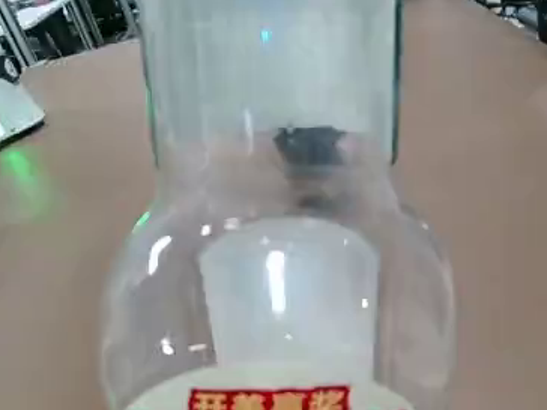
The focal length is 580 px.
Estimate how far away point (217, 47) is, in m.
0.100
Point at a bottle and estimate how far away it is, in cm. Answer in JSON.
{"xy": [280, 344], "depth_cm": 9.8}
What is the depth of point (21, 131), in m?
1.122
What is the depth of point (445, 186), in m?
0.642
